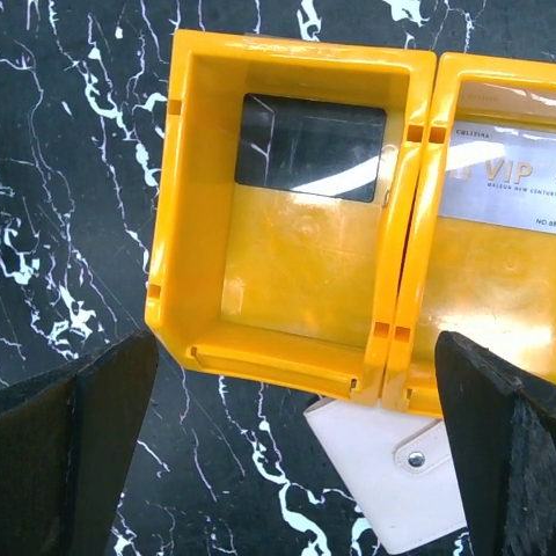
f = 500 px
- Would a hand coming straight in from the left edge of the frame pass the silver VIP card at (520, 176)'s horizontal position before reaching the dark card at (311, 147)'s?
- No.
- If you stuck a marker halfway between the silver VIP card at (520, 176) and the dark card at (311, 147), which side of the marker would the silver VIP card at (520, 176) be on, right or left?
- Right.
